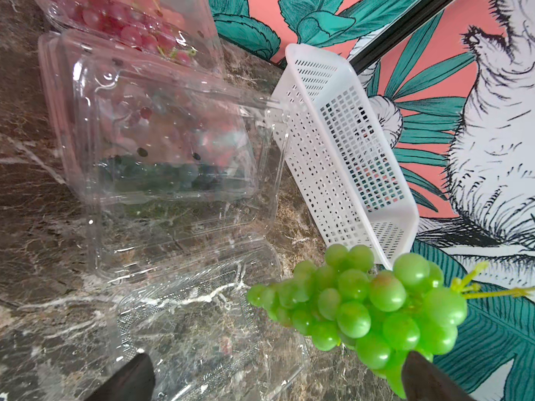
Query: By how much, and which way, is the container at (179, 250) off to the side of the gripper? Round it.
Result: Left 10 cm
Query: Would the container at (179, 250) remain out ahead of the end effector after it moves 30 cm forward?
Result: Nope
